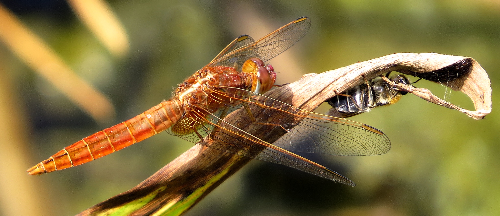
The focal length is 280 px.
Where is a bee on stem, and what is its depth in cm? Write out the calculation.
Location: (366, 96)
Opposite edges: (327, 113), (417, 80)
Apparent size = √((417 - 327)² + (113 - 80)²) = 96 px
Real size ≈ 1.4 cm
Distance = focal length · real size / apparent size = 280 · 1.4 / 96 = 4.1 cm
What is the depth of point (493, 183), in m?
0.06
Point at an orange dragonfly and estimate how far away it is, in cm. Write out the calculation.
Location: (229, 96)
Opposite edges: (29, 169), (384, 134)
Apparent size = √((384 - 29)² + (169 - 134)²) = 357 px
Real size ≈ 5.3 cm
Distance = focal length · real size / apparent size = 280 · 5.3 / 357 = 4.2 cm
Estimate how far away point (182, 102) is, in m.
0.04
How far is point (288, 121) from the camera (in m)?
0.04
